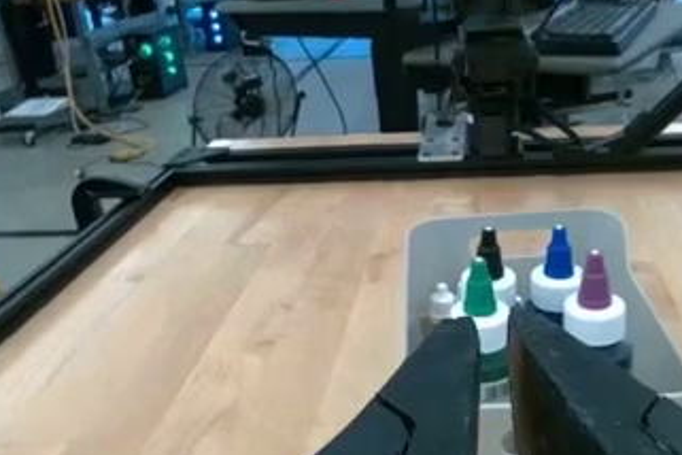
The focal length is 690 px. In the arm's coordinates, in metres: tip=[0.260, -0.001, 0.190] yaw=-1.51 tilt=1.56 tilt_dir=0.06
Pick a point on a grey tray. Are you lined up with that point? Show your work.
Grey tray: at (442, 239)
Where the gripper would land if lowered straight down: below the picture
Gap right in the picture ≈ -0.004 m
Gap up in the picture ≈ 0.314 m
Picture right, in the arm's axes = (cos(yaw), sin(yaw)) = (cos(-1.51), sin(-1.51)) = (0.061, -0.998)
Picture up, in the arm's axes = (-sin(yaw), cos(yaw)) = (0.998, 0.061)
Move = gap right × picture right + gap up × picture up = -0.004 × (0.061, -0.998) + 0.314 × (0.998, 0.061) = (0.313, 0.023) m
Goal = tip + move = (0.260, -0.001) + (0.313, 0.023) = (0.573, 0.022) m
Length of the move = √(0.313² + 0.023²) = 0.314 m
Lined up (within 0.02 m)? 0.314 ≥ 0.02, so no
